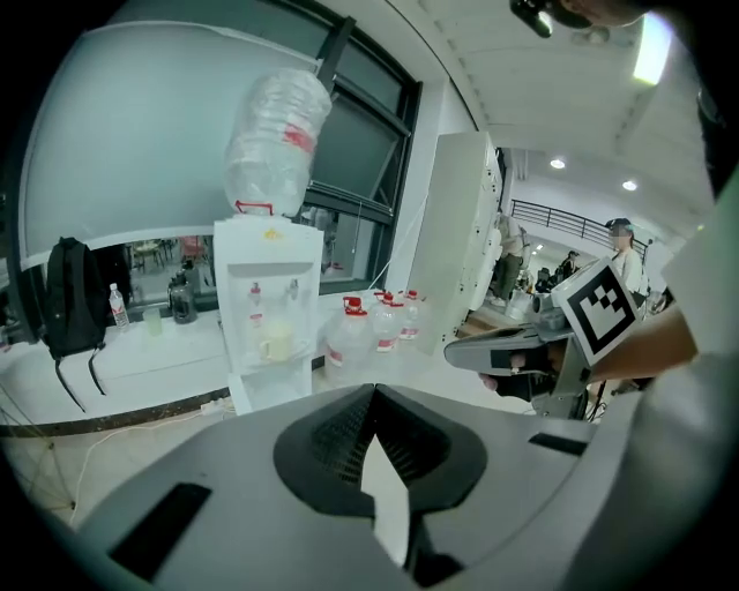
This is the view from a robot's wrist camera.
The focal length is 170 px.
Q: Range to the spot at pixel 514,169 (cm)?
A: 456.9 centimeters
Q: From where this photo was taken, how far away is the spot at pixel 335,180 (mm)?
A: 1103 millimeters
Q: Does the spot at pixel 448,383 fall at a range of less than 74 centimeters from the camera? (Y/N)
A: N
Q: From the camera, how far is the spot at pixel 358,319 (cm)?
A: 88.1 centimeters
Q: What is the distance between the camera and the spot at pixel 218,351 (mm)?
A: 603 millimeters
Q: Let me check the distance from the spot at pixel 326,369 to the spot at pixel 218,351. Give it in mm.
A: 584 millimeters
